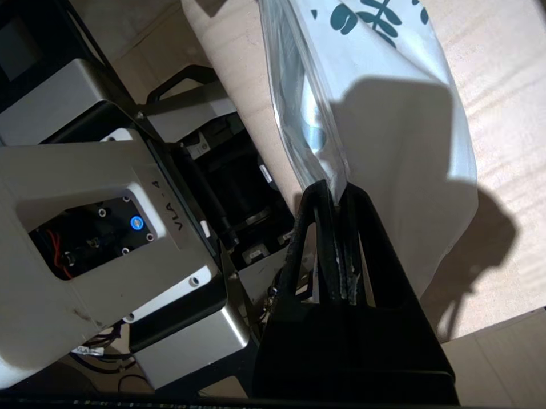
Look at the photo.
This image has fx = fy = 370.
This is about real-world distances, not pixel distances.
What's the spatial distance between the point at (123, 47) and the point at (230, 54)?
Best guess: 1.094 metres.

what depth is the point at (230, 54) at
The camera is 0.275 metres from the point at (230, 54).

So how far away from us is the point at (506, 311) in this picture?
Estimated at 0.251 metres.

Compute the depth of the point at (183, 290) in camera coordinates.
About 0.436 metres.

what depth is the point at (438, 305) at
The camera is 0.265 metres from the point at (438, 305).

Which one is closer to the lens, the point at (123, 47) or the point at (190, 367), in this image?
The point at (190, 367).

